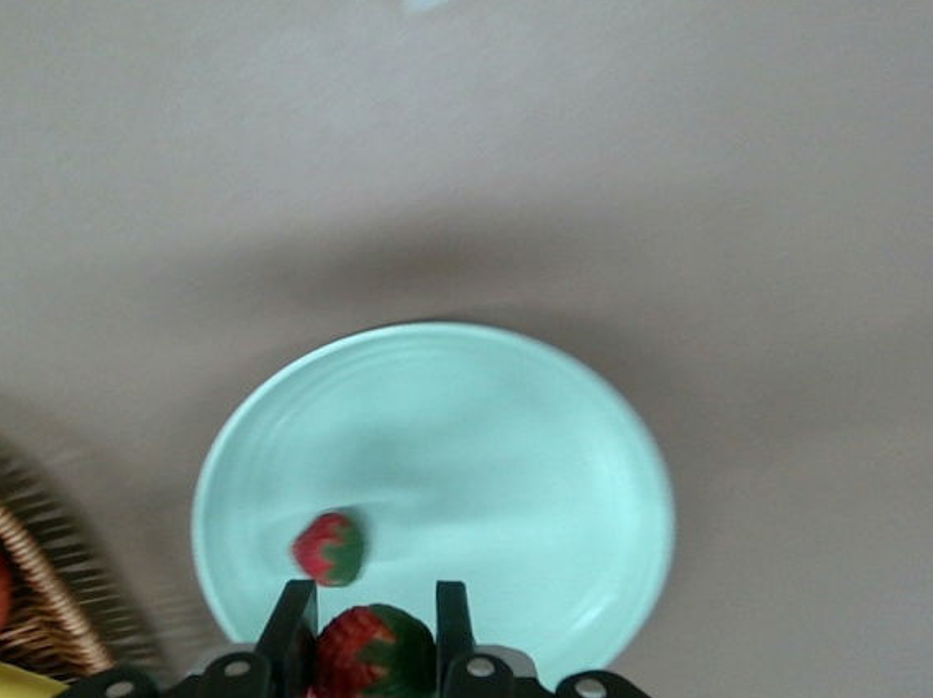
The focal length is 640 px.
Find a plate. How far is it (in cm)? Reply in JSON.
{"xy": [494, 467], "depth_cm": 27.6}
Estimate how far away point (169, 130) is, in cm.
23.4
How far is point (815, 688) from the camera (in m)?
0.323
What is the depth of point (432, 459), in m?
0.275
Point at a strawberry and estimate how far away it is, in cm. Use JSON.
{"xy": [330, 549], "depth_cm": 26.5}
